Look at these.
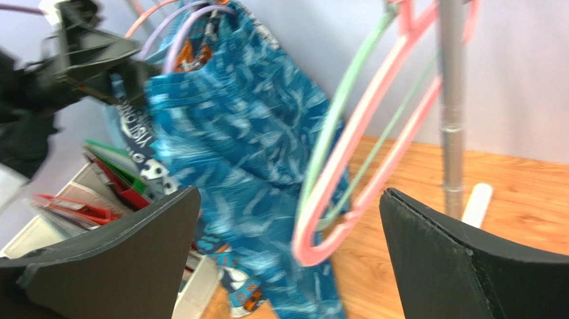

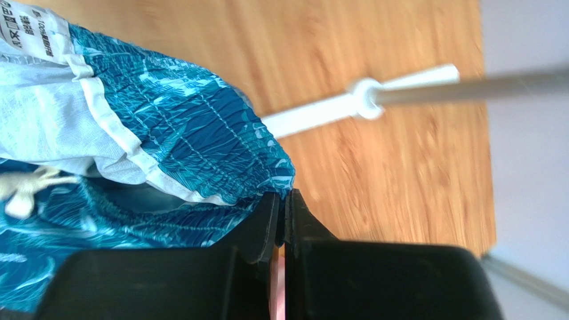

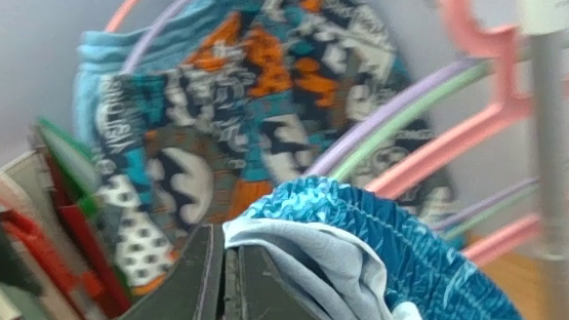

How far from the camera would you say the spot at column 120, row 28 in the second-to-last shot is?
300 millimeters

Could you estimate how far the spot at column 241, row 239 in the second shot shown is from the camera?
80 millimeters

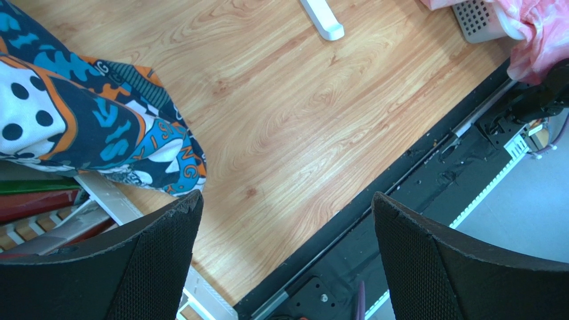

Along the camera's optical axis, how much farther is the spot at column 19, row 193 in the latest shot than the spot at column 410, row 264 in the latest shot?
118 millimeters

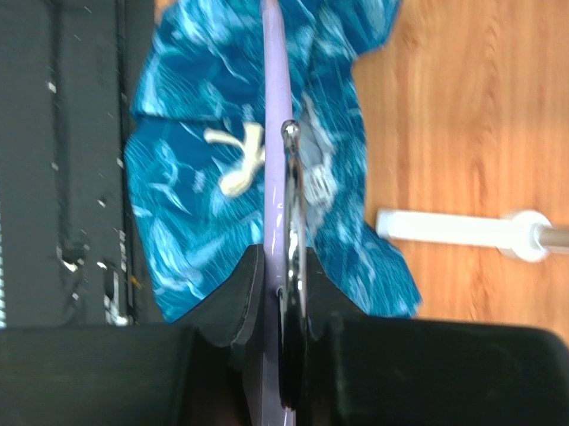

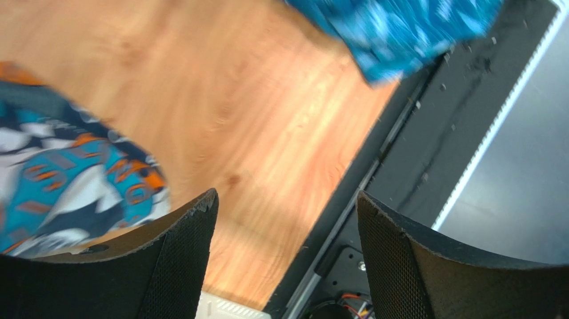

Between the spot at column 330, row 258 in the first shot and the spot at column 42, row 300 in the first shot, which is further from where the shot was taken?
The spot at column 330, row 258 in the first shot

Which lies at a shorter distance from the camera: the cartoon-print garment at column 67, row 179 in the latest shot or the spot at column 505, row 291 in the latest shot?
The spot at column 505, row 291 in the latest shot

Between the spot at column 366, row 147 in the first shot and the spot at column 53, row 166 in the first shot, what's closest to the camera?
The spot at column 53, row 166 in the first shot

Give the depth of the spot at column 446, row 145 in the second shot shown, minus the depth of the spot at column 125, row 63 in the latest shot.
247 millimeters

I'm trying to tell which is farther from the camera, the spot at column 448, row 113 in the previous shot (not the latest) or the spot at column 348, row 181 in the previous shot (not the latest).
The spot at column 448, row 113 in the previous shot (not the latest)

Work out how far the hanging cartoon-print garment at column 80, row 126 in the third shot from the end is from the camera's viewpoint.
203 millimeters

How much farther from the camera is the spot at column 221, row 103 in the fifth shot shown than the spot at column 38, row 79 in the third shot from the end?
169 millimeters

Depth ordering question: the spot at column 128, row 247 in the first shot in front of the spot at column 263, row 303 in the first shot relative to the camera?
Yes

